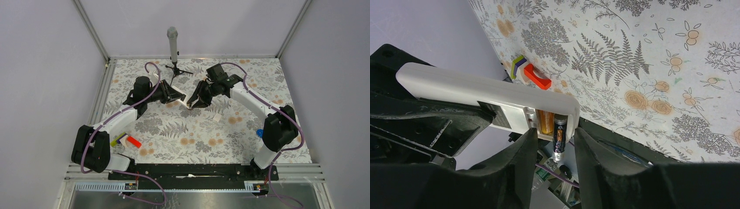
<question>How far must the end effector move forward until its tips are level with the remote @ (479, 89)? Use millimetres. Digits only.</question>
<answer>6</answer>
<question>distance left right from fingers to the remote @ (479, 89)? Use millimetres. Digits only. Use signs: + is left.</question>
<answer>50</answer>
